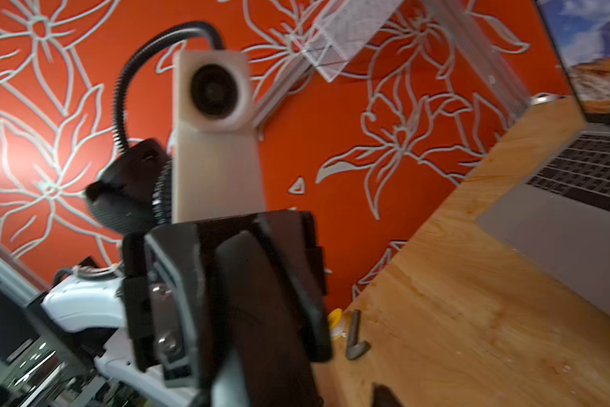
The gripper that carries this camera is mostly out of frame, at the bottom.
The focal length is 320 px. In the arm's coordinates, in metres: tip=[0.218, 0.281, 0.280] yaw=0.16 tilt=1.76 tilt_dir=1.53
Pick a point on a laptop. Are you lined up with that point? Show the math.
Laptop: at (587, 246)
Going straight down, the gripper lands at: (297, 406)
Offset right in the image ≈ 0.215 m
Offset up in the image ≈ 0.270 m
Image right, in the arm's axes = (cos(yaw), sin(yaw)) = (cos(0.16), sin(0.16)) = (0.987, 0.159)
Image up, in the arm's axes = (-sin(yaw), cos(yaw)) = (-0.159, 0.987)
Move = offset right · image right + offset up · image up = 0.215 · (0.987, 0.159) + 0.270 · (-0.159, 0.987) = (0.169, 0.301) m
Goal = tip + move = (0.218, 0.281) + (0.169, 0.301) = (0.387, 0.582) m
Distance to move = √(0.169² + 0.301²) = 0.345 m
Lined up (within 0.02 m)? 0.345 ≥ 0.02, so no
